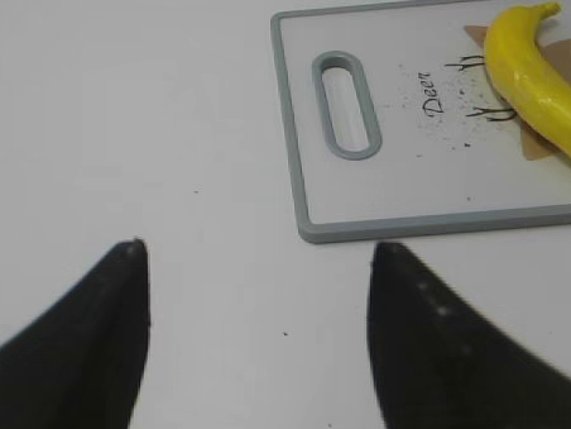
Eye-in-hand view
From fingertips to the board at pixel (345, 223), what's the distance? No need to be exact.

29 centimetres

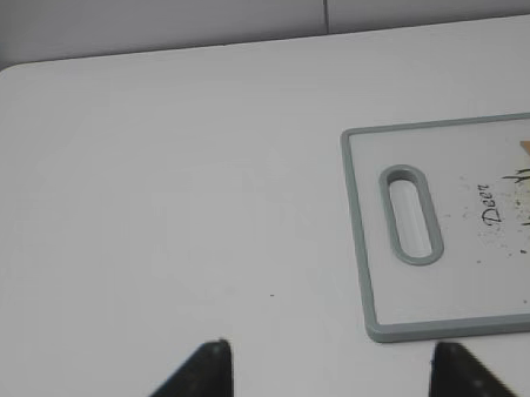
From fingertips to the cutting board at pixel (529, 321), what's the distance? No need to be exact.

31 centimetres

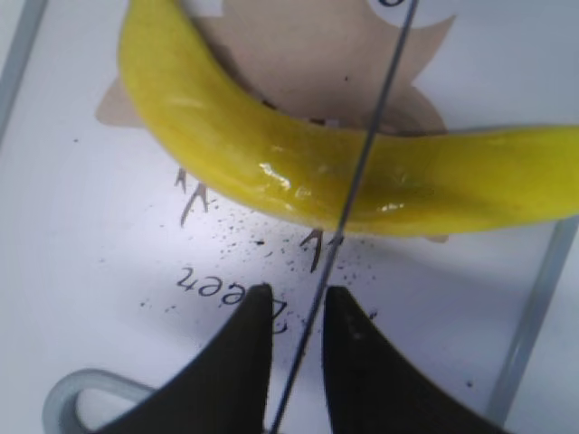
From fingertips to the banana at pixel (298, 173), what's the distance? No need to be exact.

4 centimetres

